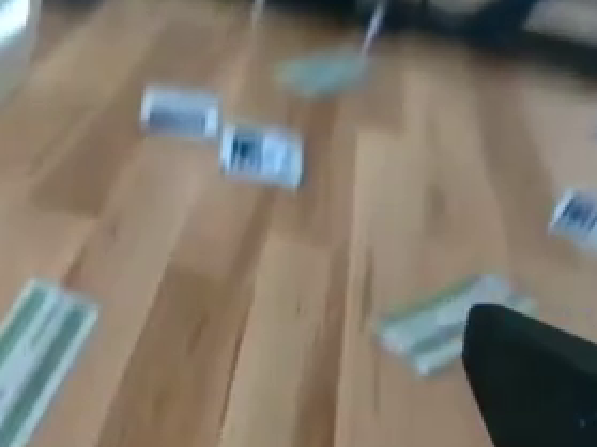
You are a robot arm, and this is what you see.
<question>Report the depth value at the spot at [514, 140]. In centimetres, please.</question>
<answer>Roughly 54.2 cm from the viewpoint.</answer>
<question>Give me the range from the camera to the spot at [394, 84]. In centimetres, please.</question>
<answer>About 57.1 cm.</answer>
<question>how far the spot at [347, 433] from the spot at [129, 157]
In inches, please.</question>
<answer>I'd say 8.1 in.</answer>
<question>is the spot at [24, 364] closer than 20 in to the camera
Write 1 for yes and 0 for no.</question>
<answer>1</answer>
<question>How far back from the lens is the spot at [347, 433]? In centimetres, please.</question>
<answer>I'd estimate 28.7 cm.</answer>
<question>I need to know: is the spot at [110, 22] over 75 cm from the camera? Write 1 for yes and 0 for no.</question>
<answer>0</answer>
